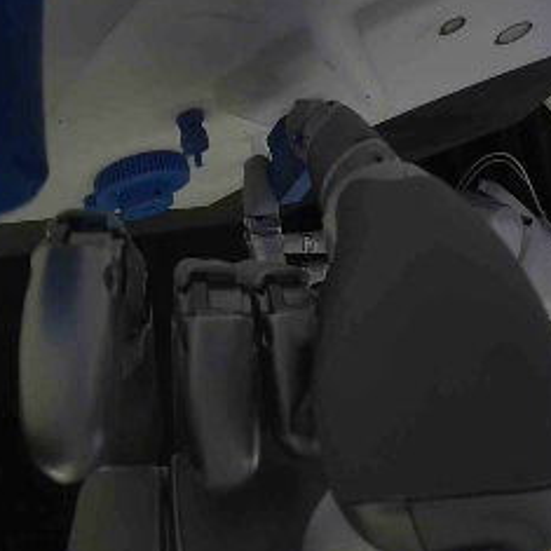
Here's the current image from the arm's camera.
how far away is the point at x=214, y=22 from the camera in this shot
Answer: From the lens, the point at x=214, y=22 is about 9.0 centimetres away.
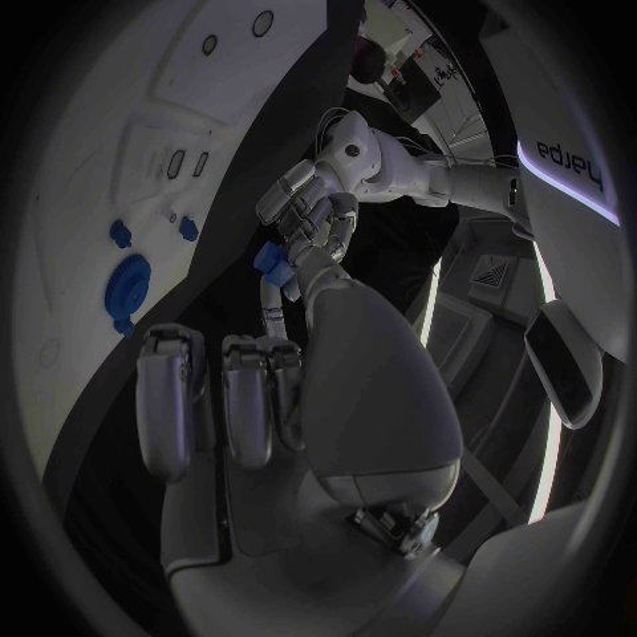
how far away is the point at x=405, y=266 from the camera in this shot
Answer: From the lens, the point at x=405, y=266 is about 118.2 centimetres away.
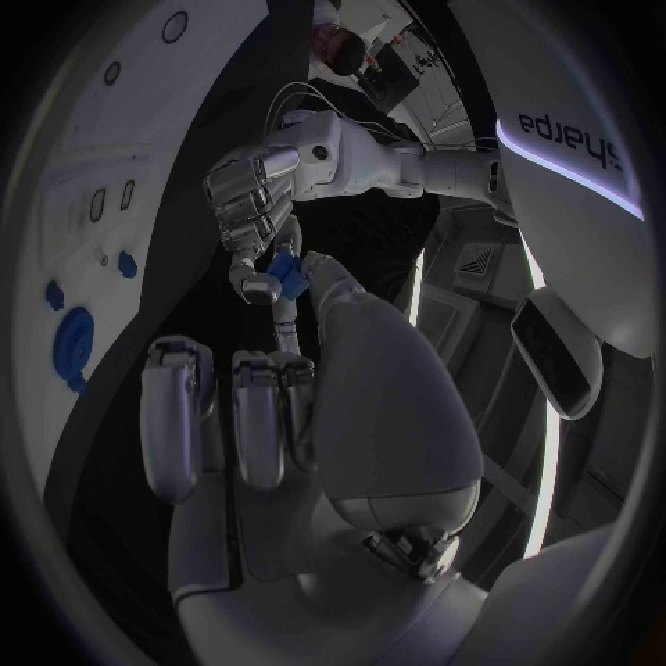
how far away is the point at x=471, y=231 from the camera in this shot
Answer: From the lens, the point at x=471, y=231 is about 241.4 centimetres away.
